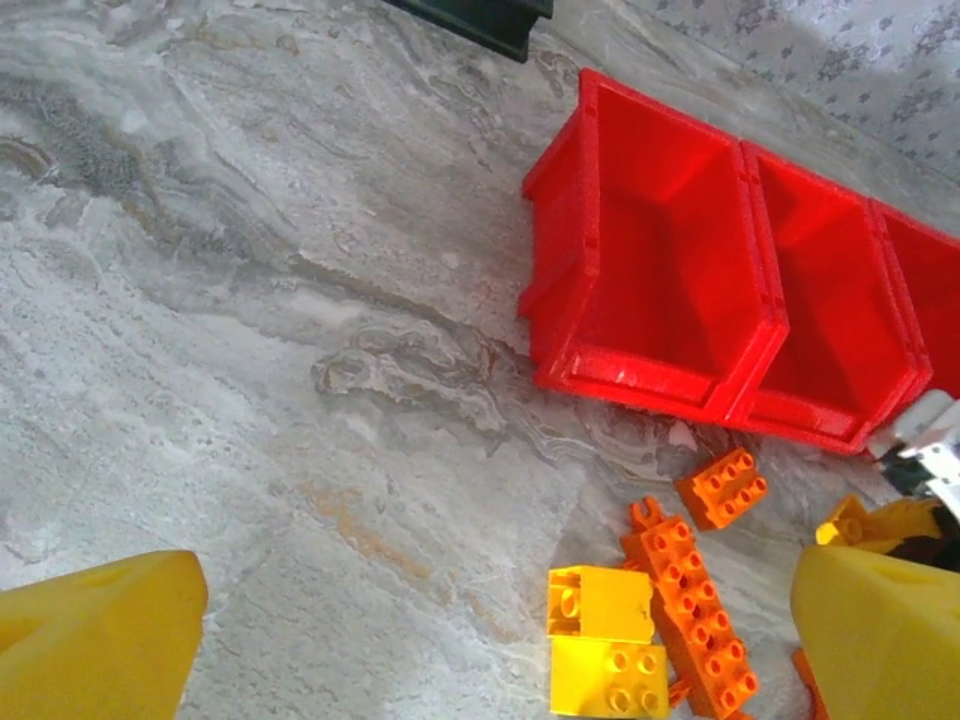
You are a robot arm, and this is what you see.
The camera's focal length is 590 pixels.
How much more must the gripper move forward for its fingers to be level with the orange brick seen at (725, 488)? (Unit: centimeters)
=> approximately 21.0 centimeters
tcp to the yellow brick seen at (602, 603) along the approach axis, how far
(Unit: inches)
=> approximately 5.0 inches
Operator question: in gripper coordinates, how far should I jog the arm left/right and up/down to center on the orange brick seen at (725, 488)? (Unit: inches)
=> 5.3 inches to the right, 5.6 inches down
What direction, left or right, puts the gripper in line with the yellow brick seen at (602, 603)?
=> right
